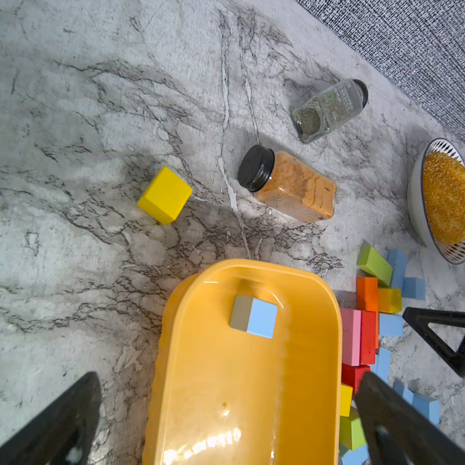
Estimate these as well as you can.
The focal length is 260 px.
- Give the depth of the black lid at x=256, y=167 relative to the camera. Answer in centimetres. Just the number.
= 23.9
- Tell me how to nudge the arm so it's aiming right at the yellow tray at x=245, y=402. Answer in centimetres.
= right 2.1, down 15.7
- For the fingers to point straight at the black lid at x=256, y=167, how much horizontal and vertical travel is needed in centimetres?
= right 3.0, up 3.4
- What's the sideways correction so the jaws line up with the yellow wooden cube at x=390, y=296 in centimetres?
= right 22.0
- I'd like the distance from the camera to the yellow tray at x=245, y=402. Answer in centimetres. Just the number.
= 25.0
- Tell me the along-axis distance from the gripper's tips to the yellow wooden cube at x=390, y=296. Answer in centimetres. Just the number.
= 21.1
